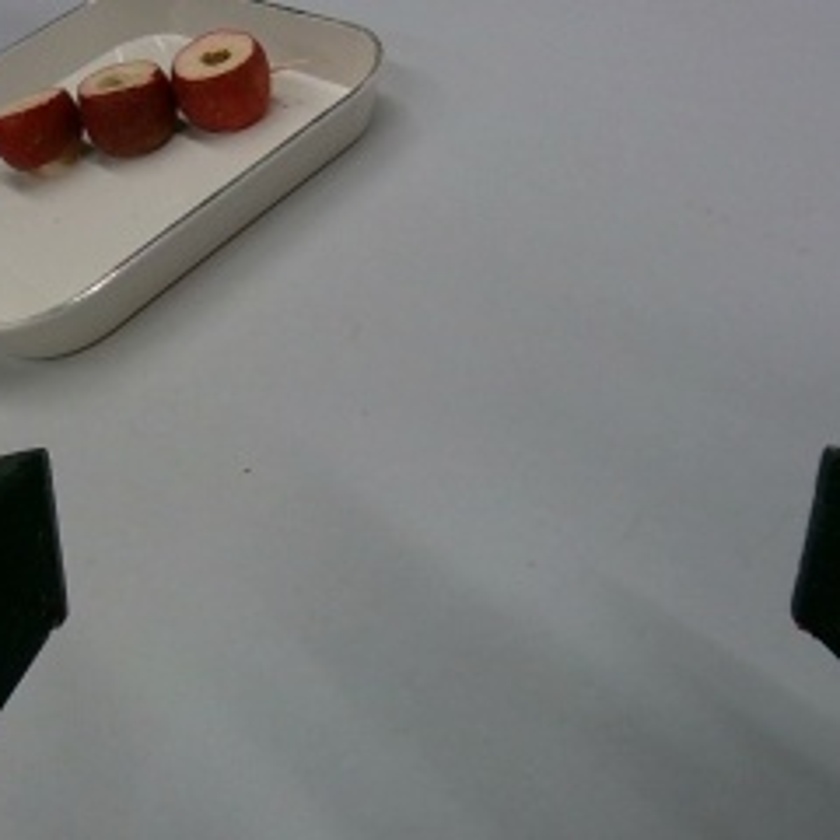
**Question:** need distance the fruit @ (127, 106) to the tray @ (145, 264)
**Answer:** 0.077m

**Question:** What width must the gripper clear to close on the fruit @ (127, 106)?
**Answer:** 0.029m

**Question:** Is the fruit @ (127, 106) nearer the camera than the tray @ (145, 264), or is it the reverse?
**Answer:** the tray

